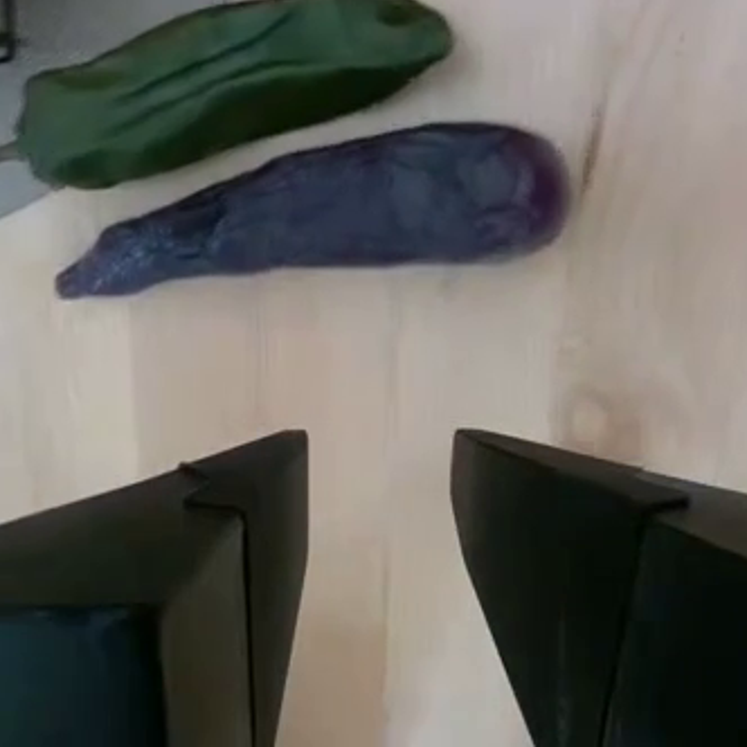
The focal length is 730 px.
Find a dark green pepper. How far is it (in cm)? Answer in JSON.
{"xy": [228, 75], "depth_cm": 18.4}
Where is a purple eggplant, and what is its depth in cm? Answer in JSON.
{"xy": [329, 205], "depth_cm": 17.8}
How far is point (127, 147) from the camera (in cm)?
19.6
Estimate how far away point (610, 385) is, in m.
0.21
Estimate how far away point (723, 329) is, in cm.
19.6
